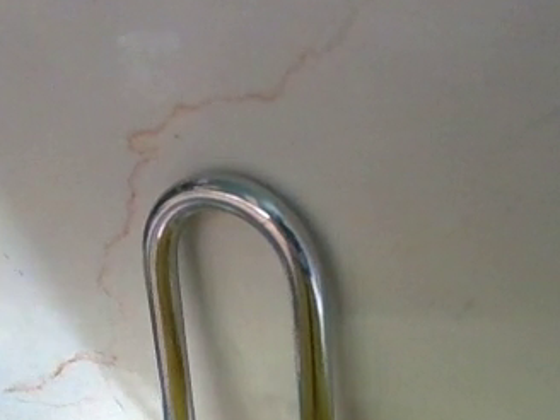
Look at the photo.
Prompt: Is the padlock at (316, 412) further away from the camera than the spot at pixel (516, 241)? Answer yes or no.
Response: yes

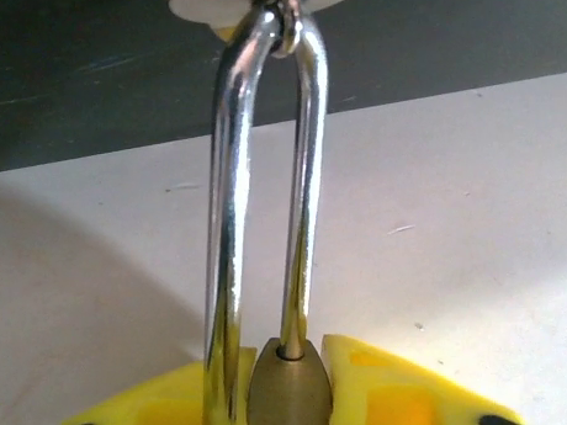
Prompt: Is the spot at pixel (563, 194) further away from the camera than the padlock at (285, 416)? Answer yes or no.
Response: yes

